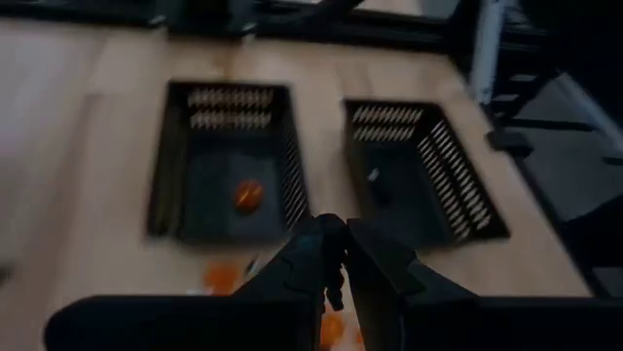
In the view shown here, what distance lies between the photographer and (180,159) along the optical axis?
0.906 ft

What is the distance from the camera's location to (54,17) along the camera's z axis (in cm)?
36.9

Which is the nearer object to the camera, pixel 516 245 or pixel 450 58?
pixel 516 245

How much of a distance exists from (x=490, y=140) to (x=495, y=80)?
200 millimetres

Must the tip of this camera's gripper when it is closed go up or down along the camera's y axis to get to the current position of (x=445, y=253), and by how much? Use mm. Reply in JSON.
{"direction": "down", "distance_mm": 50}

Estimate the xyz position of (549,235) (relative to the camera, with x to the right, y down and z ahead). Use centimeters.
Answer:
(24.2, 5.9, 32.0)

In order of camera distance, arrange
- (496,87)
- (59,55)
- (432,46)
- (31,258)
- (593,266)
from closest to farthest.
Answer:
1. (31,258)
2. (593,266)
3. (59,55)
4. (432,46)
5. (496,87)

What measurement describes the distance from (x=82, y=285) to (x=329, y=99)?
0.972 ft

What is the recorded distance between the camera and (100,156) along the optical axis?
0.283 meters

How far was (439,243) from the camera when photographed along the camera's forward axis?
0.946 feet

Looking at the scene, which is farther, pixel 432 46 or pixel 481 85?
pixel 432 46

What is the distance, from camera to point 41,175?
26.3 cm

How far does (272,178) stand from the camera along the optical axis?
0.979ft

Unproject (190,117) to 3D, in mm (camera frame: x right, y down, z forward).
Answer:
(-118, -58, 300)

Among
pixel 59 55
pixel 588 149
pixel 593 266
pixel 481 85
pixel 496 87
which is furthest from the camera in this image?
pixel 588 149

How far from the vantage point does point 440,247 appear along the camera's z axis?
0.283 metres

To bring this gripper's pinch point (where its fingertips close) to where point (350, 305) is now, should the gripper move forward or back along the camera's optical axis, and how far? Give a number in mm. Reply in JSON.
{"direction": "forward", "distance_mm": 136}

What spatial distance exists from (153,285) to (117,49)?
0.950 ft

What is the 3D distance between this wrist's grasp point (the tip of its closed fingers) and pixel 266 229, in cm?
16.8

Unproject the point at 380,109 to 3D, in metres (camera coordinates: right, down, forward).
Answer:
(0.067, -0.069, 0.317)

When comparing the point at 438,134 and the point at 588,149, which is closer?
the point at 438,134

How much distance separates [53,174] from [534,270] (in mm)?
440

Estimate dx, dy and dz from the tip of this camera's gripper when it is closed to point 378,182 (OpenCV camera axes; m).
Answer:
(0.054, -0.015, 0.204)

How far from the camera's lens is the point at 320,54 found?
0.430m

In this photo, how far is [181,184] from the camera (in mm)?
267

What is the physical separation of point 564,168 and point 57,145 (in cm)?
189.7

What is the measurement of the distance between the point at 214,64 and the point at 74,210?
219mm
